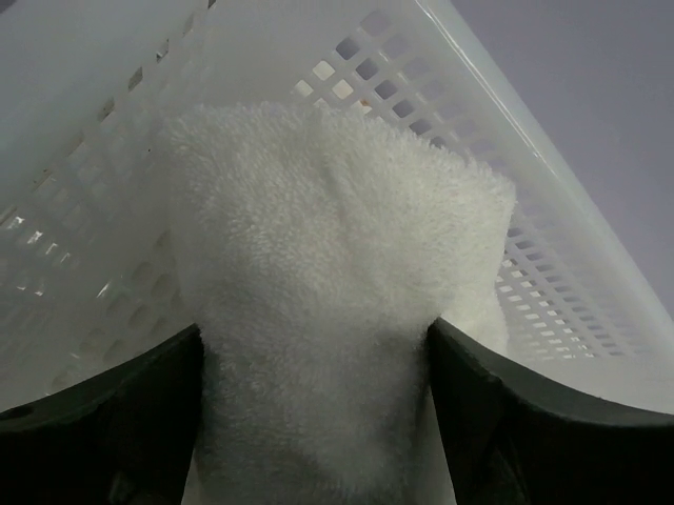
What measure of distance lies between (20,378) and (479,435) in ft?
0.522

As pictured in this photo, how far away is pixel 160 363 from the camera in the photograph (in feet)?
0.332

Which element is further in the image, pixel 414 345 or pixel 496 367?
pixel 414 345

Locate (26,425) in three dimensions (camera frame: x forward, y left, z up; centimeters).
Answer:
(6.2, 4.8, -2.6)

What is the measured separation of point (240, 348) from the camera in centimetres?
11.5

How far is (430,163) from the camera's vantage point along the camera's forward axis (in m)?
0.126

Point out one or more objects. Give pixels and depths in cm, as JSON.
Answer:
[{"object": "white towel", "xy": [337, 263], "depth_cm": 11.5}, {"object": "basket wall", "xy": [506, 137], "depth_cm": 16.7}]

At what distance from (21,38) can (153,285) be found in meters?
0.120

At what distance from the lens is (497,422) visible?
0.084 meters

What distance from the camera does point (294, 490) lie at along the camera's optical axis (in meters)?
0.120

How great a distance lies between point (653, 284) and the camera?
278mm

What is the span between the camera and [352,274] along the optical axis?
4.59 inches

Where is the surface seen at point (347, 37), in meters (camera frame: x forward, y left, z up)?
(0.150, -0.001, 0.081)

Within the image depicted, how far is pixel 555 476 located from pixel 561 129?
19.4cm

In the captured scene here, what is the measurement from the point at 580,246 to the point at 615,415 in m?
0.155

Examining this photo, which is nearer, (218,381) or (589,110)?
(218,381)

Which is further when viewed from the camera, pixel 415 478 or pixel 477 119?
pixel 477 119

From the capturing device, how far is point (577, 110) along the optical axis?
198 mm
